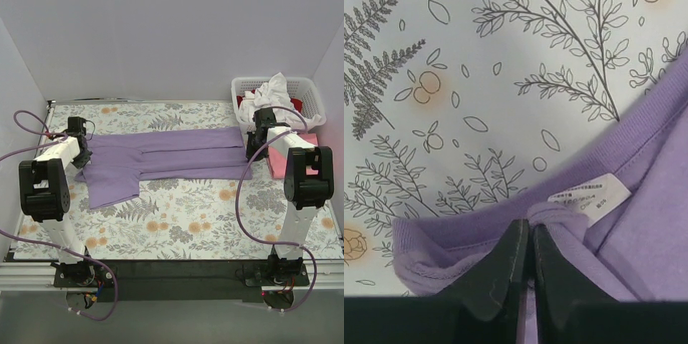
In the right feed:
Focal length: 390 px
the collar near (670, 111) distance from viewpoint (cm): 15.8
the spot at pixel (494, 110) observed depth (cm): 16.3
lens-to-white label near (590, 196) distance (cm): 16.4
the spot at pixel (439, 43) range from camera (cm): 15.6
